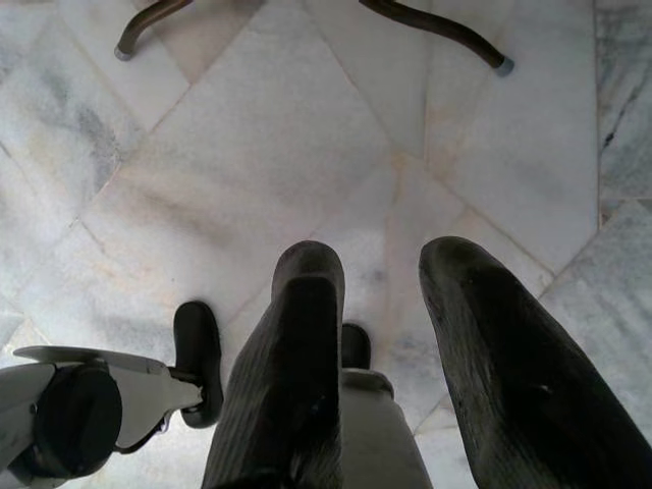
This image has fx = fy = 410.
Operator: What's the depth of the spot at pixel (424, 127) in this frame?
Robot: Approx. 65.2 cm
Operator: What's the depth of the spot at pixel (341, 222) in this frame?
Robot: Approx. 65.9 cm
Operator: What's the depth of the spot at pixel (224, 119) in this frame?
Robot: Approx. 68.4 cm
Operator: What's the depth of the spot at pixel (611, 303) in this frame?
Robot: Approx. 61.6 cm
